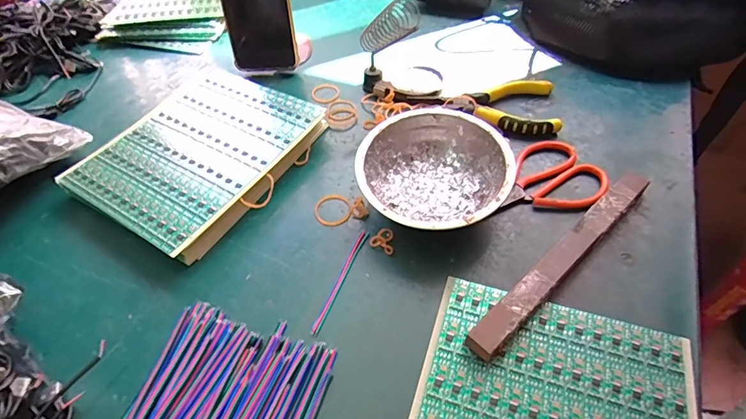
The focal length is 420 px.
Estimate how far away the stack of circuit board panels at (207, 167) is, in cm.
41.9
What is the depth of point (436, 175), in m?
0.35
